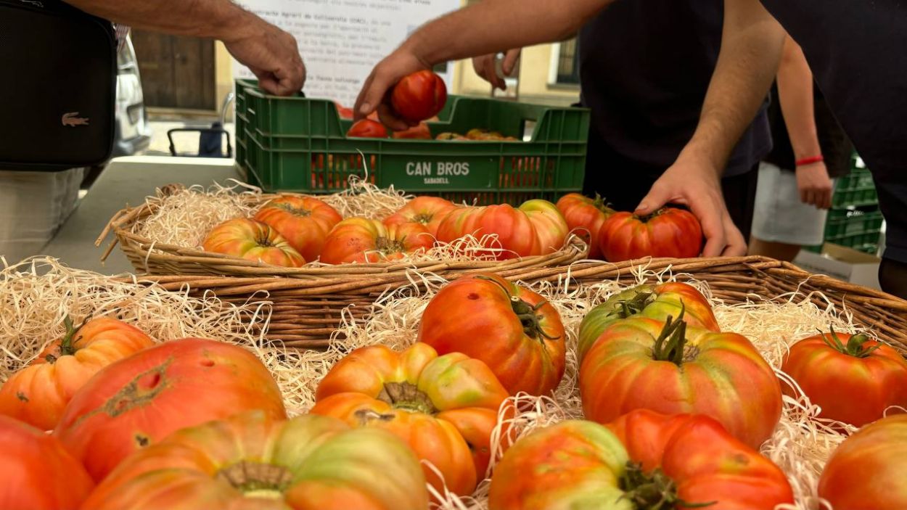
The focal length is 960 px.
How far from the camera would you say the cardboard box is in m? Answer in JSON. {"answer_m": 2.38}
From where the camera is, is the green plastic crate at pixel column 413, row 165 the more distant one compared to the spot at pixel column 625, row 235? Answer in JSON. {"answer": true}
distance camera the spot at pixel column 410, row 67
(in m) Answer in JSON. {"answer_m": 1.63}
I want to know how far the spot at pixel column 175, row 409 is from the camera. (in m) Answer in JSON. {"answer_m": 0.71}
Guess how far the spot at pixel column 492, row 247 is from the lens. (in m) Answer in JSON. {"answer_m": 1.21}
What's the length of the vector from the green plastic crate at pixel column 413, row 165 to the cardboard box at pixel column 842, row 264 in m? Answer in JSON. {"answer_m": 1.36}
